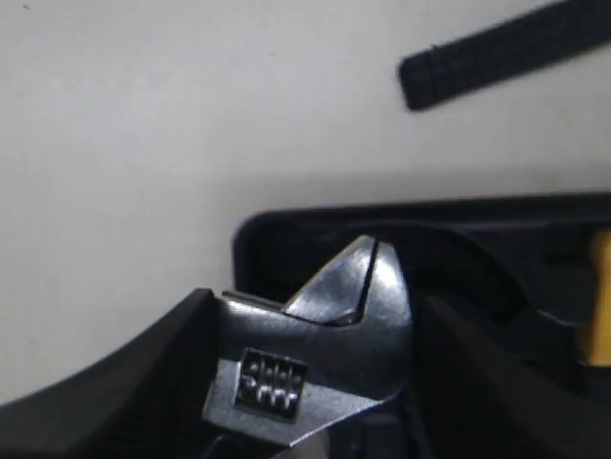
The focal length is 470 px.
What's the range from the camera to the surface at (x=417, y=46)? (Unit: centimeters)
20.1 centimeters
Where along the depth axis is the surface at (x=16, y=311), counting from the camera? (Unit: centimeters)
23.5 centimeters
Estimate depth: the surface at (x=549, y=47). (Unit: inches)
7.4 inches
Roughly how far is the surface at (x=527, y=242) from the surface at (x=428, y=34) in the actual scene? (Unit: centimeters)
9.4 centimeters
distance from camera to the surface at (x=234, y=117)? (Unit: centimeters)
21.2 centimeters
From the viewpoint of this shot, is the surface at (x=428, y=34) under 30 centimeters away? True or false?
true
